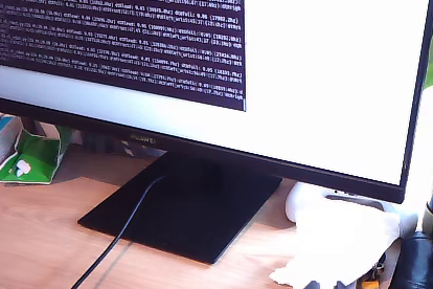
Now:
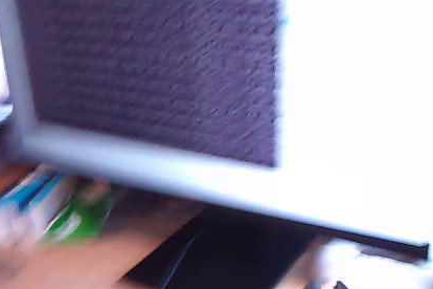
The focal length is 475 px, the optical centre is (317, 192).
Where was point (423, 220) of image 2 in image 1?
[388, 161]
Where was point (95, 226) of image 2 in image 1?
[47, 171]
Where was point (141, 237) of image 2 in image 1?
[98, 182]
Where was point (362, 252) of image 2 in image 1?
[327, 197]
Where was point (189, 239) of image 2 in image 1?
[150, 183]
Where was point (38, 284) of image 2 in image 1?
out of view
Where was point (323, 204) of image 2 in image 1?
[288, 145]
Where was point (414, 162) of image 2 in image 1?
[381, 101]
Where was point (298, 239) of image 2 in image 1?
[263, 184]
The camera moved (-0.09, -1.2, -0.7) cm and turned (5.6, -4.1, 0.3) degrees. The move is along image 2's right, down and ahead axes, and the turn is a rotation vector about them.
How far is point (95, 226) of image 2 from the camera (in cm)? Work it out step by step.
Same point in image 1: (47, 171)
Lens distortion: small
Without the rotation = (47, 171) rotated by (-5.6, 4.1, -0.3) degrees = (90, 219)
Disparity in y = 219 - 226 = -7 px, too small to triangulate
Depth by eye: about 66.4 cm
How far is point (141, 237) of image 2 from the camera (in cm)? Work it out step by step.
Same point in image 1: (98, 182)
Lens distortion: small
Without the rotation = (98, 182) rotated by (-5.6, 4.1, -0.3) degrees = (138, 229)
Disparity in y = 229 - 237 = -8 px, too small to triangulate
Depth by eye: about 65.6 cm
